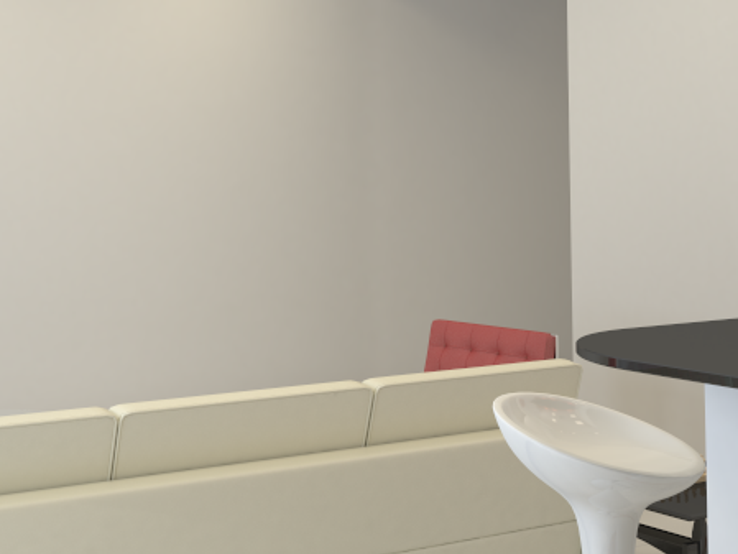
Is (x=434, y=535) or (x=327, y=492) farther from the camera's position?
(x=434, y=535)

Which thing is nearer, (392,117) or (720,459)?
(720,459)

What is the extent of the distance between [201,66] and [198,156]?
537mm

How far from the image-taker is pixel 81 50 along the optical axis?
8.05 meters

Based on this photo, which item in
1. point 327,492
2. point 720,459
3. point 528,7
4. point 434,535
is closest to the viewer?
point 720,459

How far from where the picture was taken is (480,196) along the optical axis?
9.82 m

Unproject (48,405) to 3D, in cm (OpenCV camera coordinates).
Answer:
(-178, 71, 810)

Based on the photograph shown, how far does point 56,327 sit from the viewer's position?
809 cm

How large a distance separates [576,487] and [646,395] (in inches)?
170

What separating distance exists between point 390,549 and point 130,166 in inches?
179

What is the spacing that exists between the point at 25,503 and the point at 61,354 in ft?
15.5

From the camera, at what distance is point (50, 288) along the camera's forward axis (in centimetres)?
806

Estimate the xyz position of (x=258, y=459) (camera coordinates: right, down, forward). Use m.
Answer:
(-0.30, 0.48, 3.96)

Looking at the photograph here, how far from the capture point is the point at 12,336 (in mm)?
7945

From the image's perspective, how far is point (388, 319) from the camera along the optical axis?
30.9 ft

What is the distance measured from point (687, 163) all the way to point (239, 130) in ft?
9.38

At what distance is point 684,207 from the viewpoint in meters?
7.04

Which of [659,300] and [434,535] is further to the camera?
[659,300]

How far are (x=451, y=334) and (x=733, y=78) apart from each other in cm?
176

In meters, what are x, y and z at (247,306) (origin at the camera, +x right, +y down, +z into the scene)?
(-0.73, 0.18, 8.81)

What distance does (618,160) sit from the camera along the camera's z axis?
7357mm

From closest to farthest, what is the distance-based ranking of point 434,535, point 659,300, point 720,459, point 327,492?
point 720,459 → point 327,492 → point 434,535 → point 659,300

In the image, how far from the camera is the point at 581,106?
24.8 ft
